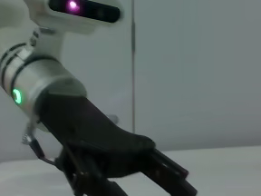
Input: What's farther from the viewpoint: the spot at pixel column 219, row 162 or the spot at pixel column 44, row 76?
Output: the spot at pixel column 219, row 162
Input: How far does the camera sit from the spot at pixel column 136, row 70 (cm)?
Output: 84.3 cm
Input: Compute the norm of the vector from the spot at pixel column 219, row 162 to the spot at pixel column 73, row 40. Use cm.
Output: 27.9 cm
